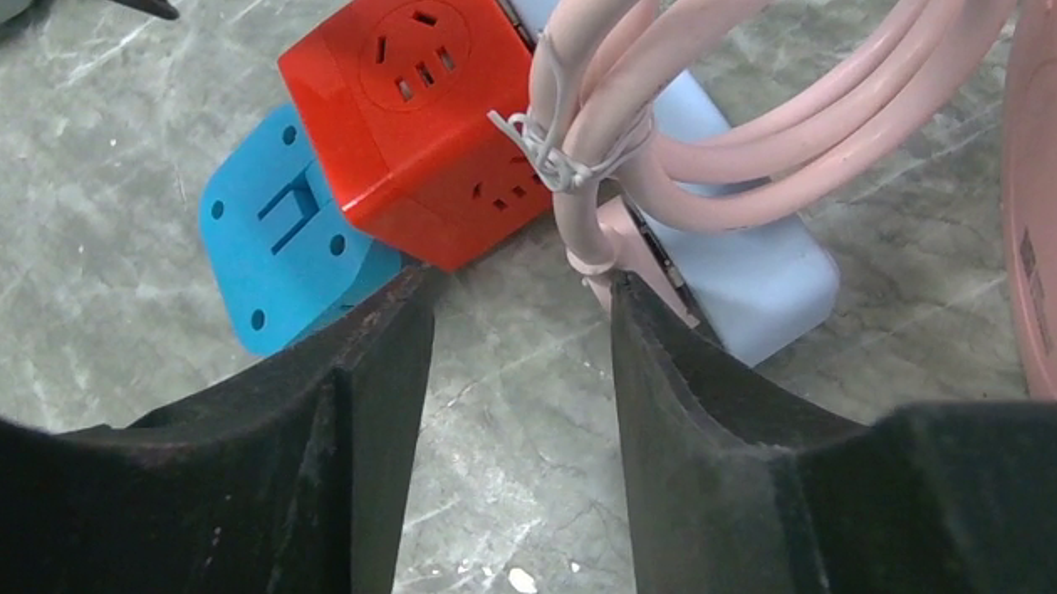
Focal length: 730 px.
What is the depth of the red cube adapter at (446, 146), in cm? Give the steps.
Physical size ≈ 7.5 cm
Edges: (351, 3), (506, 236)
Size in pixels = √((506 - 351)² + (236 - 3)²) = 280 px
Distance from the camera = focal length · physical size / size in pixels = 730 · 7.5 / 280 = 19.6 cm
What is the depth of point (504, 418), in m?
0.209
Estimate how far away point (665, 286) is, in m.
0.155
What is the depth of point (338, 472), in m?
0.079
